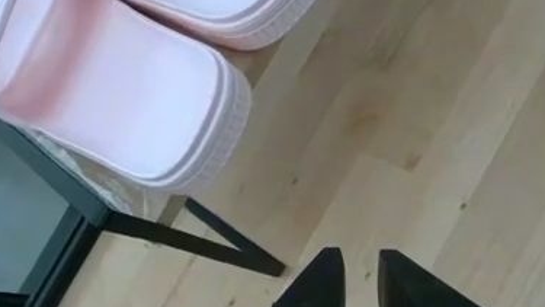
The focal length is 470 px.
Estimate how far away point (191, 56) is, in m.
0.23
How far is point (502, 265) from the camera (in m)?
0.31
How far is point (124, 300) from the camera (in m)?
0.44
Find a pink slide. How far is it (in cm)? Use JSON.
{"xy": [87, 76], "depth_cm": 27.1}
